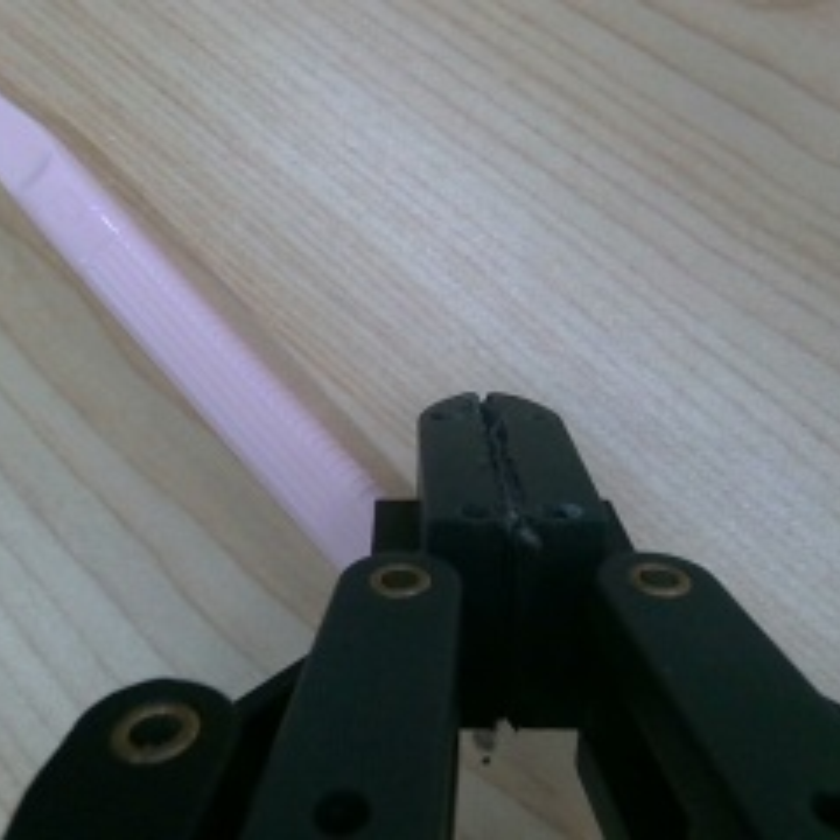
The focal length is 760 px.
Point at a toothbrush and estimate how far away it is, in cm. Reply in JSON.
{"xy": [316, 481], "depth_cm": 11.6}
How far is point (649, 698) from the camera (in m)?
0.06
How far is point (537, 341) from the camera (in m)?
0.12
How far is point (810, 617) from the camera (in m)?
0.10
